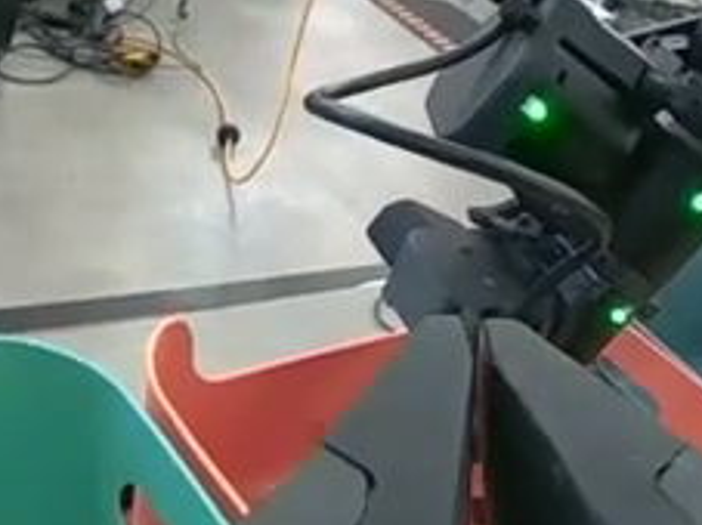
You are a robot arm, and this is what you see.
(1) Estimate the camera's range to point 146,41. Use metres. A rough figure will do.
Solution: 3.0
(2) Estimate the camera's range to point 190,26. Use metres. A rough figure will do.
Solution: 3.3
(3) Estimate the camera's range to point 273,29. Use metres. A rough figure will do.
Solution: 3.6
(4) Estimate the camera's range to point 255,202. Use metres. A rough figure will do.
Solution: 2.5
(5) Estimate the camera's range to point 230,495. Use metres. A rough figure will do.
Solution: 0.3
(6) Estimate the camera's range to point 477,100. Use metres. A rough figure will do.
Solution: 0.4
